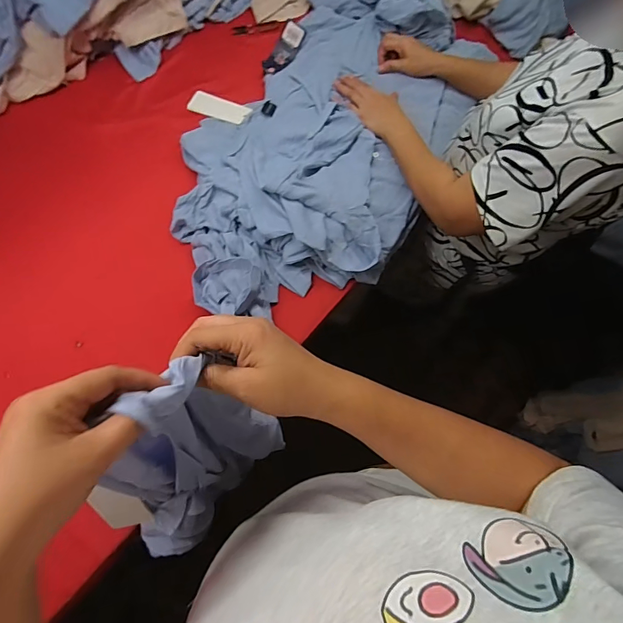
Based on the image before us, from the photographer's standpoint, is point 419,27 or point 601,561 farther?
point 419,27

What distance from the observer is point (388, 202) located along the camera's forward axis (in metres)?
0.731

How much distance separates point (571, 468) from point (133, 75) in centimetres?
93.5

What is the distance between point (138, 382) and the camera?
0.298m

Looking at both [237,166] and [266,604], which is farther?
[237,166]

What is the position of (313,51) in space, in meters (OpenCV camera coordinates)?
(0.005, -0.523, 0.809)

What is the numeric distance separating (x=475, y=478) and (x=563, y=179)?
1.146 ft

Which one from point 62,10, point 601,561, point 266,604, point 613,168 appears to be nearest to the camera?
point 601,561

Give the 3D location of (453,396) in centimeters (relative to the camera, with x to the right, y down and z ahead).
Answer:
(52.9, 31.6, 149.6)

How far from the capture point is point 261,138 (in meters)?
0.723

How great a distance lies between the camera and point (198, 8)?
2.672 feet

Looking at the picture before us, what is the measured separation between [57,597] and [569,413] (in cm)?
114.9

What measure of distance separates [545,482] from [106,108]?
3.003 feet

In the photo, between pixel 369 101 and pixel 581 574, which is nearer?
pixel 581 574

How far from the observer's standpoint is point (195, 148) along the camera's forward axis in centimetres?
72.8

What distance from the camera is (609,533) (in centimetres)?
23.7

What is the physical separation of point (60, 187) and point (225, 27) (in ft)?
1.601

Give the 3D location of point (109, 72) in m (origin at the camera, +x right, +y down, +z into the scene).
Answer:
(-0.397, -0.470, 0.789)

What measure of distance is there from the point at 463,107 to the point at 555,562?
2.727ft

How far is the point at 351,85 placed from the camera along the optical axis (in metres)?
0.772

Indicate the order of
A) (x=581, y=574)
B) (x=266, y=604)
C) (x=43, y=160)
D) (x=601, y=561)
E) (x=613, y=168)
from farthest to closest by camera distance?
(x=43, y=160), (x=613, y=168), (x=266, y=604), (x=601, y=561), (x=581, y=574)

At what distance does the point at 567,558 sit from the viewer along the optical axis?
195mm

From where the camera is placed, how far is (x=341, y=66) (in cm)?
79.9
